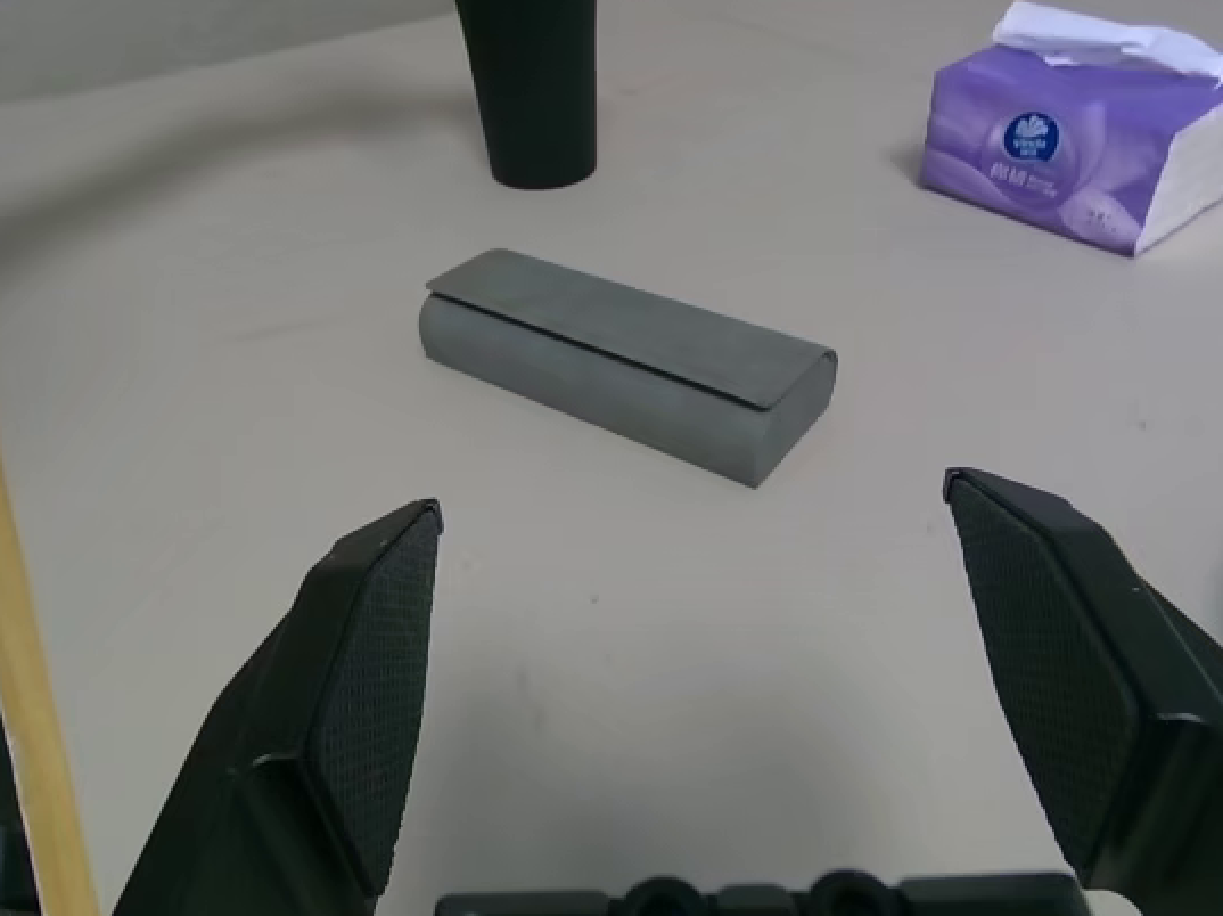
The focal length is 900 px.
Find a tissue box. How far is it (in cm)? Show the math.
Location: (1107, 158)
Edge pixels: (1088, 240), (1101, 67)
Size in the image = sqrt((1101 - 1088)^2 + (240 - 67)^2) = 173 px
Actual size ≈ 8.0 cm
Depth = focal length * actual size / size in the image = 900 * 8.0 / 173 = 41.6 cm
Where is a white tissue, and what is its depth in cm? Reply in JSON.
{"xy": [1062, 37], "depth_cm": 42.4}
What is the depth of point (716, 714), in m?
0.236
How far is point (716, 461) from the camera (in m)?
0.307
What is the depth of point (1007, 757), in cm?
22.2
